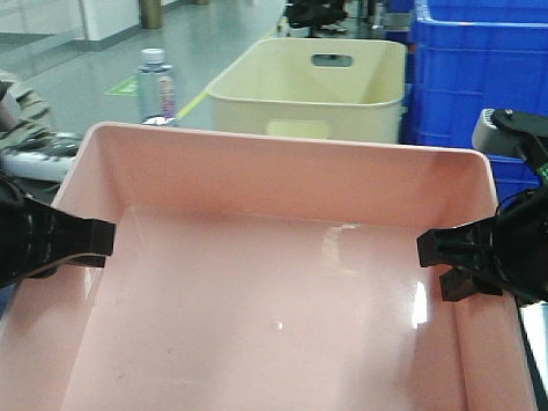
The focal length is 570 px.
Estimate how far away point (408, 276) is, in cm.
49.8
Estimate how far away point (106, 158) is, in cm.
47.2
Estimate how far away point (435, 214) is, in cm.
51.7
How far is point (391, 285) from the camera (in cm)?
49.1
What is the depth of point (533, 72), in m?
0.656
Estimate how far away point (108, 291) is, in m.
0.474
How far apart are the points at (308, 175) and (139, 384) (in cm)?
21.3
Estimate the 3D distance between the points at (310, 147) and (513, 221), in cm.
17.3
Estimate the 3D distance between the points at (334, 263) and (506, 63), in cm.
33.3
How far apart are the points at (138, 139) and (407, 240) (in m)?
0.252
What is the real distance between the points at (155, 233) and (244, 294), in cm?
10.1
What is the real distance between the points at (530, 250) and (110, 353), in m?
0.318
